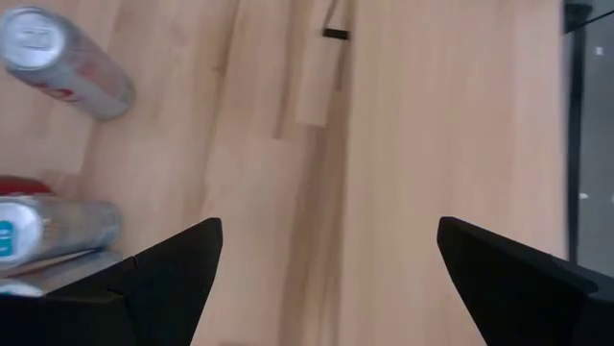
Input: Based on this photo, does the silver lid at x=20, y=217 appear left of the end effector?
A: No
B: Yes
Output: B
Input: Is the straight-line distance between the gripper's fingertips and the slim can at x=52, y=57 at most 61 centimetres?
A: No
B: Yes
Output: B
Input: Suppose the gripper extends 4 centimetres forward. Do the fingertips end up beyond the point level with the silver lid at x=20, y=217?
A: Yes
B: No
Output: B
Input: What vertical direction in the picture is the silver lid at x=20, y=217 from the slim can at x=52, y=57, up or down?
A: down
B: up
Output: A
